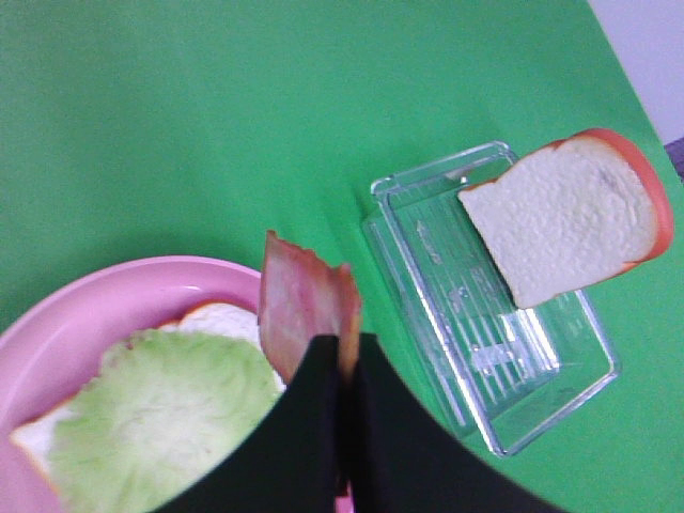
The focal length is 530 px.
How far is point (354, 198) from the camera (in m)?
0.398
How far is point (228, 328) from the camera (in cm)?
30.6
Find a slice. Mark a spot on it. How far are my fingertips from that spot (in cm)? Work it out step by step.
Where the fingertips would meet: at (339, 371), depth ≈ 12.1 cm
Slice: at (578, 213), depth ≈ 35.8 cm
Ahead = object depth − fingertip depth = 35.8 − 12.1 = 23.7 cm
Right of the fingertips ≈ 16.1 cm
Down from the fingertips ≈ -4.5 cm
Distance = √(ahead² + right² + down²) = √(23.7² + 16.1² + (-4.5)²) = 29.0 cm
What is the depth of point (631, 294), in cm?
49.4
